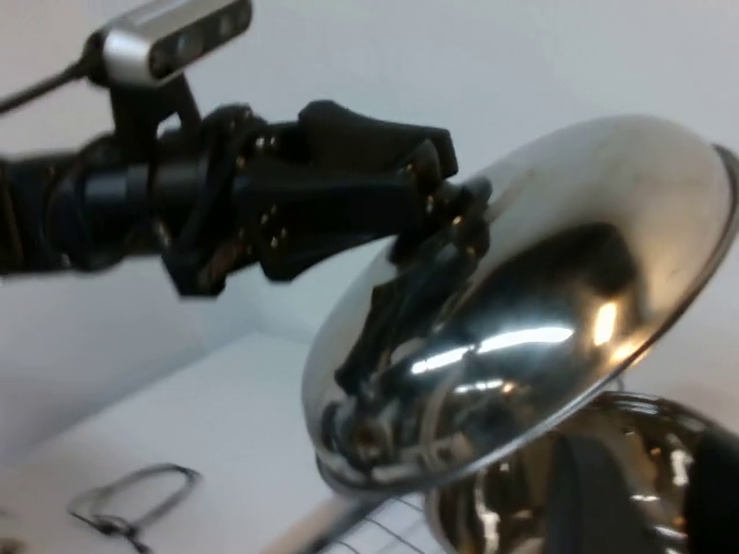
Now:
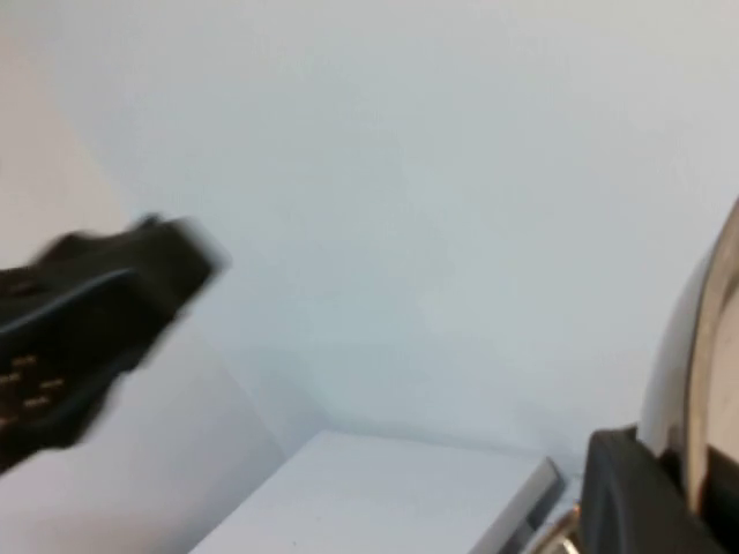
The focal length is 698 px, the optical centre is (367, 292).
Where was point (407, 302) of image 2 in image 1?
hidden
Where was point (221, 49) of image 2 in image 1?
out of view
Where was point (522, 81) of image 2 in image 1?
out of view
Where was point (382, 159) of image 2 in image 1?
[391, 36]
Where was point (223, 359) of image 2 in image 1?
hidden
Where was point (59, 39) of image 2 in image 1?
out of view
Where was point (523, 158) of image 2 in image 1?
[536, 59]
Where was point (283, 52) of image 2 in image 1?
out of view
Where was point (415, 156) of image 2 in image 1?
[426, 38]
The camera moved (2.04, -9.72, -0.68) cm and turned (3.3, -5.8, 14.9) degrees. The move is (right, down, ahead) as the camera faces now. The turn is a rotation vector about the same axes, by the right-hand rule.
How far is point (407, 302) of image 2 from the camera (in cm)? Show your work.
Same point in image 1: hidden, so can't triangulate
Depth by eye: about 95.4 cm
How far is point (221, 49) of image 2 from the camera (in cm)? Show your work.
Same point in image 1: out of view, so can't triangulate
Depth by eye: about 90.7 cm
